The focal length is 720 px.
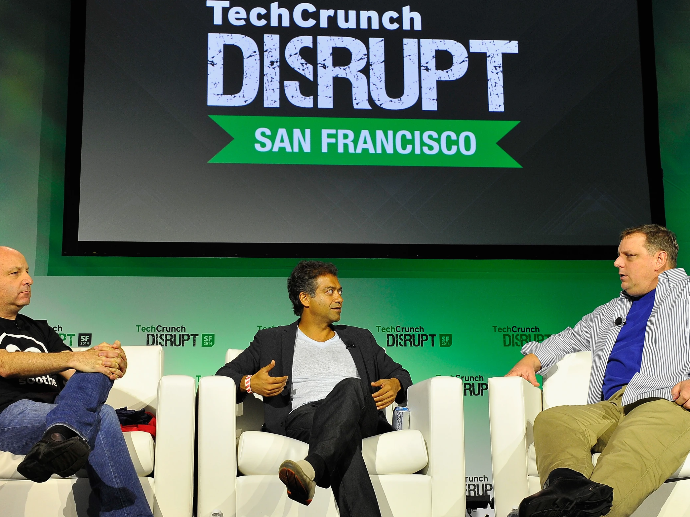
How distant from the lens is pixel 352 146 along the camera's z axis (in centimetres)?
386

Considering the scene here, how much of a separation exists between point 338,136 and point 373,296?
0.89 meters

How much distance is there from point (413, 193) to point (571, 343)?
4.16 ft

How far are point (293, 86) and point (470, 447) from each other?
7.10ft

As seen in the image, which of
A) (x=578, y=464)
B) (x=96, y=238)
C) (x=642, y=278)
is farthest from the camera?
(x=96, y=238)

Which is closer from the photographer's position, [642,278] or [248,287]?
[642,278]

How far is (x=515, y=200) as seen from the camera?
387cm

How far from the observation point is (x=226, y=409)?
2.46 meters

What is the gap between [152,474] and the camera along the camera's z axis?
2.49 metres

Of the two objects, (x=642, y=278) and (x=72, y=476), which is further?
(x=642, y=278)

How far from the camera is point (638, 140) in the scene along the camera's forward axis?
4.00m

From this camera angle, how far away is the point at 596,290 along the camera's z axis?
4.09m

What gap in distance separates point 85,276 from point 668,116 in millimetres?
3426

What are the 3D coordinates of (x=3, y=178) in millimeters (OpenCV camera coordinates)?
(-1821, -425, 3813)

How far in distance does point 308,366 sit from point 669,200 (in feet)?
8.15

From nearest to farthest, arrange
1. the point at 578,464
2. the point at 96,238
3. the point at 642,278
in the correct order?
the point at 578,464 < the point at 642,278 < the point at 96,238

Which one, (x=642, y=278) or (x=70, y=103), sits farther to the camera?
(x=70, y=103)

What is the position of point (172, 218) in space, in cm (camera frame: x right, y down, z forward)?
(-89, -21, 369)

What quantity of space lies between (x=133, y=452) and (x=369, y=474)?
804 mm

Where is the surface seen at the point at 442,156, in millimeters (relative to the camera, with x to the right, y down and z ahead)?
(524, -548, 3895)

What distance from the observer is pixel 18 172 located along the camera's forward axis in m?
3.83

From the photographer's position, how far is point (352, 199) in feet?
12.5

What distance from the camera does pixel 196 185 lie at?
12.2 feet
